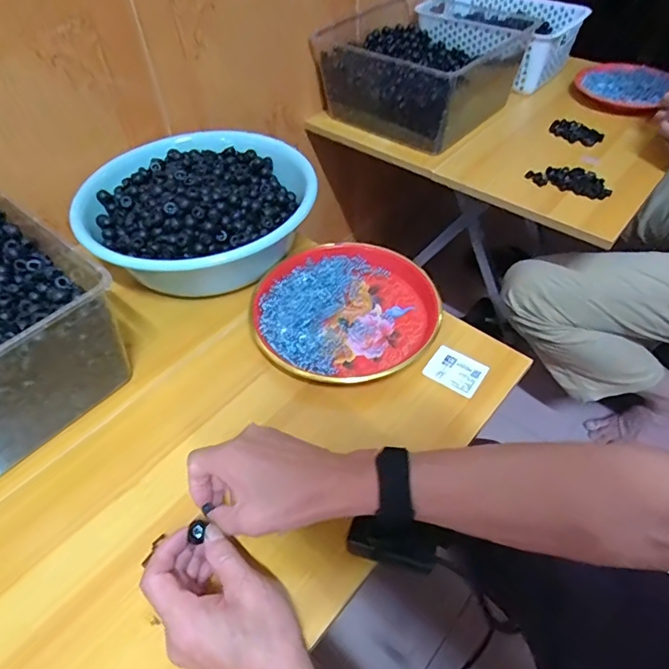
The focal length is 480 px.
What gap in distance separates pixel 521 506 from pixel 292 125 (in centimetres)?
79.0

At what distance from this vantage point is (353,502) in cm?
35.7

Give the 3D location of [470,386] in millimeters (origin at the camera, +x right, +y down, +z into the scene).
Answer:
(145, 56, 514)

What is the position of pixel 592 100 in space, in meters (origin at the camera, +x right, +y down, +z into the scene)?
(0.458, -0.416, 0.858)

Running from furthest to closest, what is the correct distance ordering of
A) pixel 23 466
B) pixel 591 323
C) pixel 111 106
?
1. pixel 591 323
2. pixel 111 106
3. pixel 23 466

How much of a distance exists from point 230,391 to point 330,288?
0.556 ft

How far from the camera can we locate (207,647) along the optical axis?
0.31 meters

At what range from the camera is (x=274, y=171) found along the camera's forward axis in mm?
682

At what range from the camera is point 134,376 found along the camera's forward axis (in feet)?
1.83

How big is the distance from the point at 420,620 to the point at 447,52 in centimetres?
99.8

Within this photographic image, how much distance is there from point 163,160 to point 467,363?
50.2cm

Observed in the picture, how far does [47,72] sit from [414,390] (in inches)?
22.14

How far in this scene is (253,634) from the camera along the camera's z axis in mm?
320

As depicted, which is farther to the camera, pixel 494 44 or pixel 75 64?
pixel 494 44

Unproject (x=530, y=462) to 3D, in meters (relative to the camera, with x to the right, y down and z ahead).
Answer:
(0.140, 0.092, 0.345)

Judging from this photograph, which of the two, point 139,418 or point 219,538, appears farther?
point 139,418

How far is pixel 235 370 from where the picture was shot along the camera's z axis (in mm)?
565

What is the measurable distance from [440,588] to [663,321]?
54.9cm

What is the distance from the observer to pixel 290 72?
852 mm

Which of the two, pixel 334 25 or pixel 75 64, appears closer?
pixel 75 64

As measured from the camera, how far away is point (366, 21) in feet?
2.90

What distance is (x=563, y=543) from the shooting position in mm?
342

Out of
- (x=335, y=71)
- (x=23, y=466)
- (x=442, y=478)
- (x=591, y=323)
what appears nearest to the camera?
(x=442, y=478)
